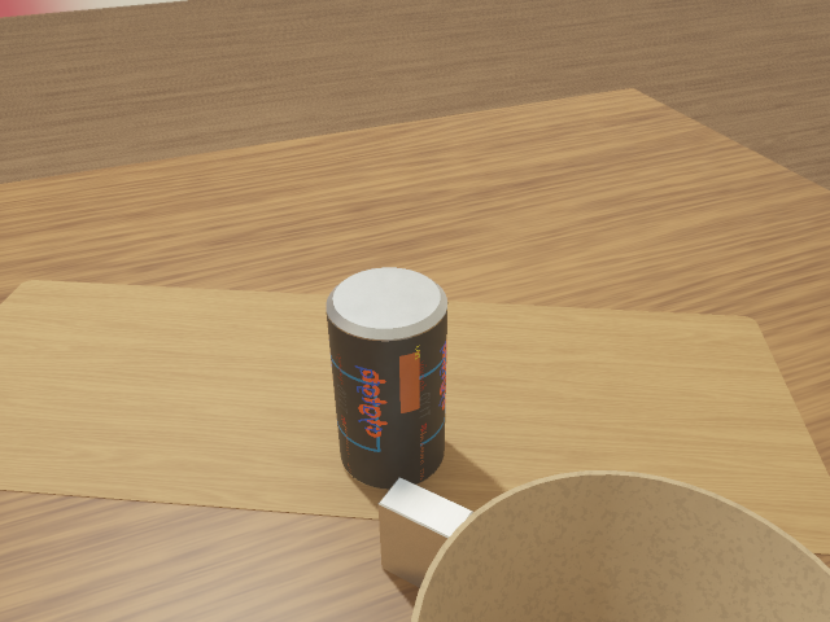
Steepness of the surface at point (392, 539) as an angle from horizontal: 90°
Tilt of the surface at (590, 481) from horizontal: 64°
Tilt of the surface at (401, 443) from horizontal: 90°
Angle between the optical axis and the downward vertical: 54°
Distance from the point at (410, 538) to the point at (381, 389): 77 millimetres
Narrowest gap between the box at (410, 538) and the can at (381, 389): 33 millimetres
